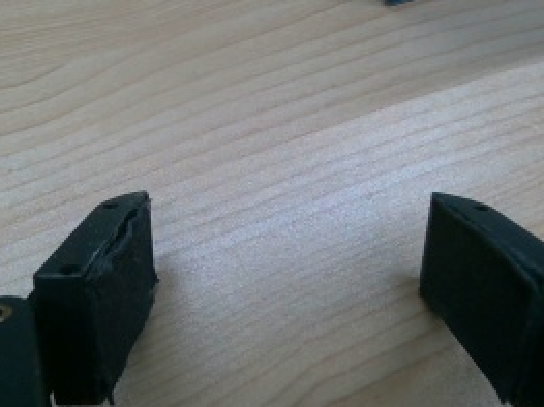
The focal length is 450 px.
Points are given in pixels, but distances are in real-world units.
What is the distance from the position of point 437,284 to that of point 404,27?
97mm

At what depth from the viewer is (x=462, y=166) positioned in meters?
0.126

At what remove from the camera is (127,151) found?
0.402 feet

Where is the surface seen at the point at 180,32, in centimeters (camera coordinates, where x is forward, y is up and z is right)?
(14.7, 5.7, -3.0)

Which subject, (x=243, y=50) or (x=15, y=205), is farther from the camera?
(x=243, y=50)

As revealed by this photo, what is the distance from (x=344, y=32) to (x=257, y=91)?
40 millimetres

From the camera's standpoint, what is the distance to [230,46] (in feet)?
0.475

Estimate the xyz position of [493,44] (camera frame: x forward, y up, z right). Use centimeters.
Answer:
(15.0, 5.2, 7.2)

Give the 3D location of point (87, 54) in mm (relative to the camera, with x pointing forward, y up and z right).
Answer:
(140, 48, -59)

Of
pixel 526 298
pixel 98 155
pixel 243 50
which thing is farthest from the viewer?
pixel 243 50

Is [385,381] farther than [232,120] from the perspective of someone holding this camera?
No

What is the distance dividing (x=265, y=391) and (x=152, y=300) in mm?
32

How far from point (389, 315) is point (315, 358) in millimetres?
20

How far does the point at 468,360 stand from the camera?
0.101 meters

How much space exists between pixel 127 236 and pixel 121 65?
3.25 inches

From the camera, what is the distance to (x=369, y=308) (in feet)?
0.345

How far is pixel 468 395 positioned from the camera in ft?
0.318

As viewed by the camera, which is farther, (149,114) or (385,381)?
(149,114)

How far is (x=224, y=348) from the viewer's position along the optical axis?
3.89 inches

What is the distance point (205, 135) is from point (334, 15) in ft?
0.217

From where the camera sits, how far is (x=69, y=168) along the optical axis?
11.9cm

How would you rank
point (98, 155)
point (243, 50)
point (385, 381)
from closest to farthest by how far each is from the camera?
point (385, 381), point (98, 155), point (243, 50)

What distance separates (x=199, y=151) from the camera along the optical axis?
12.4 centimetres
